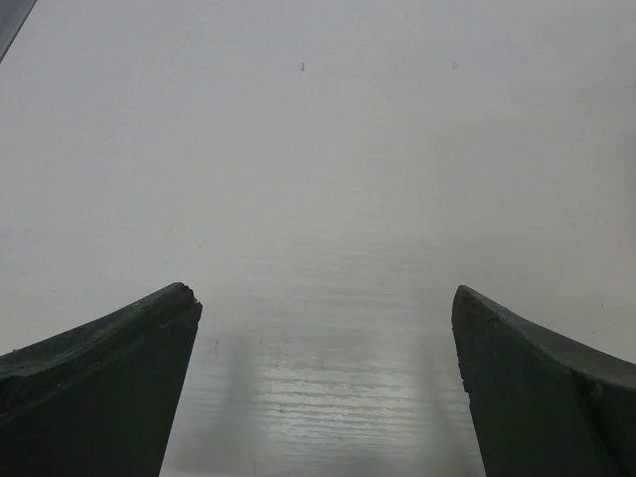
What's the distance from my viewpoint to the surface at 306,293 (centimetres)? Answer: 19.4 cm
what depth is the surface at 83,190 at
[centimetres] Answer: 22.8 cm
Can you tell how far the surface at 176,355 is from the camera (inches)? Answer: 5.1 in
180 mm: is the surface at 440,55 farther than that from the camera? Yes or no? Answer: yes
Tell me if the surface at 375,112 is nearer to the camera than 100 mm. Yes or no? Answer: no
